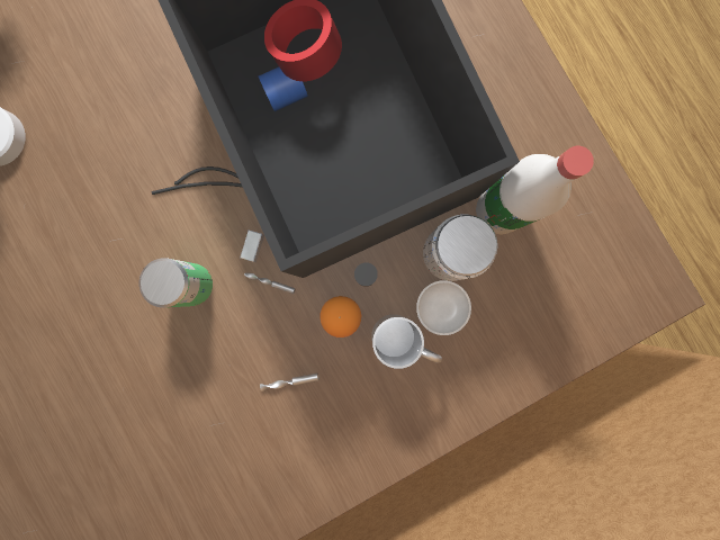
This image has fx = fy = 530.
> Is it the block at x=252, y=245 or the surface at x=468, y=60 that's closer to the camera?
the surface at x=468, y=60
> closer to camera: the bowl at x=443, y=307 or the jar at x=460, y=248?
the jar
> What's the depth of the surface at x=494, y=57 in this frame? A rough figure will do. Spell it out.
eighty-four centimetres
